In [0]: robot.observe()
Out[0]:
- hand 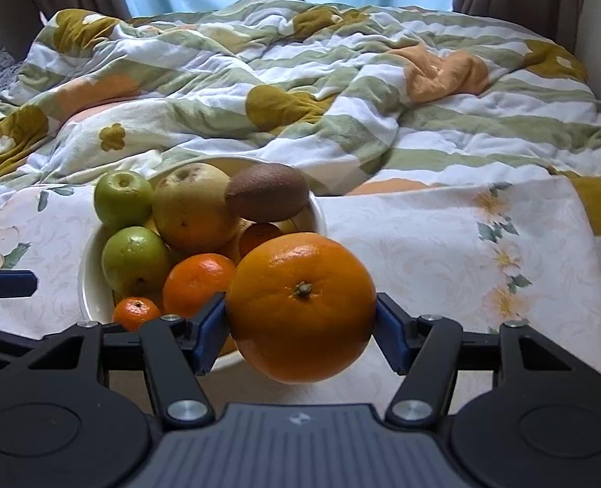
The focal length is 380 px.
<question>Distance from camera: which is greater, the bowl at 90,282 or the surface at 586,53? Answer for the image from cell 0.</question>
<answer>the surface at 586,53</answer>
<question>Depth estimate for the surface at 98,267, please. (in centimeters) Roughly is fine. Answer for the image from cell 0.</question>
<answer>27 cm</answer>
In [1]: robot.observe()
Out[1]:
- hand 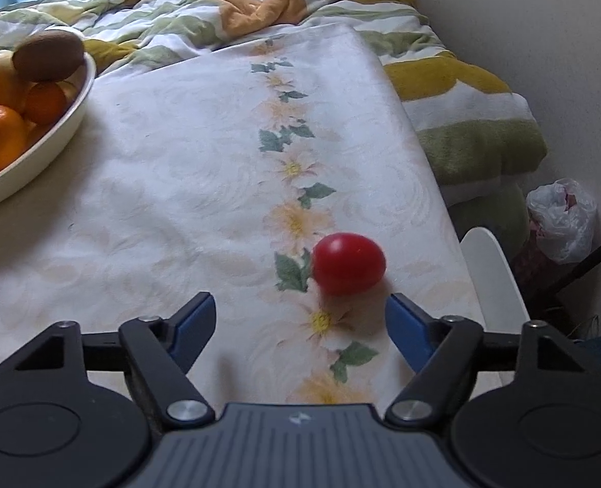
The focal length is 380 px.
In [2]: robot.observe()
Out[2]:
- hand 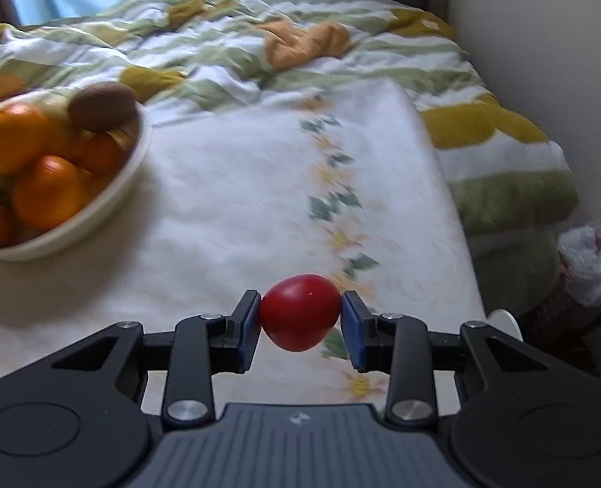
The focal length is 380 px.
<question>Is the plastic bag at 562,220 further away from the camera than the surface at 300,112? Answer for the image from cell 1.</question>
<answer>yes</answer>
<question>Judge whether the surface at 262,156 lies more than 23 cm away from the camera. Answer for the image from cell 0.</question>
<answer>yes</answer>
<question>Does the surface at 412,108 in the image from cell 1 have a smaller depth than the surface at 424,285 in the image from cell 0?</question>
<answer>no</answer>
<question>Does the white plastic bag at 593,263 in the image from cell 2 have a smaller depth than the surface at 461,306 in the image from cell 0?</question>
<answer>no</answer>
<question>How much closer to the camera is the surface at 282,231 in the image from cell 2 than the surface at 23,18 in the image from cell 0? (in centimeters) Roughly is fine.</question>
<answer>79 cm</answer>
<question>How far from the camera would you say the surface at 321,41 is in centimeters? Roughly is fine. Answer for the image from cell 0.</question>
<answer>86 cm</answer>
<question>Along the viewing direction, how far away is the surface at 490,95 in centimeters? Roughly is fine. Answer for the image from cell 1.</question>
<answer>41 cm</answer>
